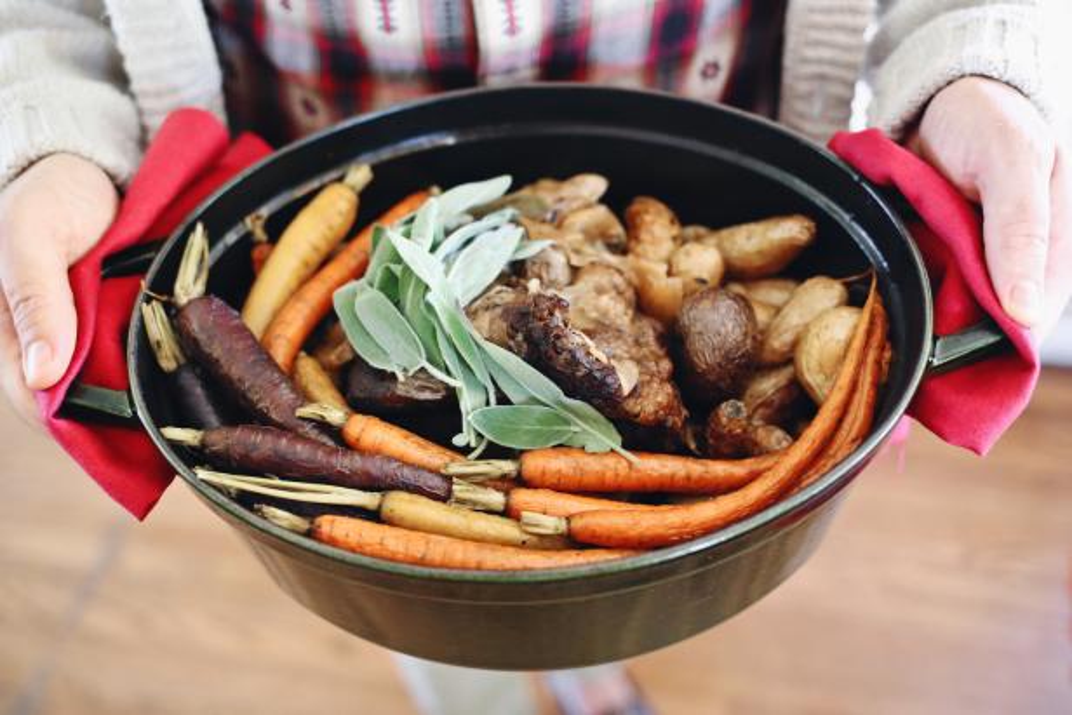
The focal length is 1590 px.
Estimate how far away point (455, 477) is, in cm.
59.3
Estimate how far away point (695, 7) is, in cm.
70.5
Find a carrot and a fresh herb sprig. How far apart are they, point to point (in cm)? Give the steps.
Carrot: pixel (388, 510), depth ≈ 58.1 cm
Fresh herb sprig: pixel (446, 336), depth ≈ 62.3 cm
Gap in the image plane ≈ 6.7 cm
Depth gap = 62.3 - 58.1 = 4.2 cm
Straight-line distance = √(gap in the image plane² + depth gap²) = √(6.7² + 4.2²) = 7.9 cm
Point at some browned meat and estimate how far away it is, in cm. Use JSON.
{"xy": [589, 345], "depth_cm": 59.7}
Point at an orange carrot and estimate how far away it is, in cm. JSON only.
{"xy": [444, 547], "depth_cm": 56.4}
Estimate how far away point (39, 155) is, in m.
0.68
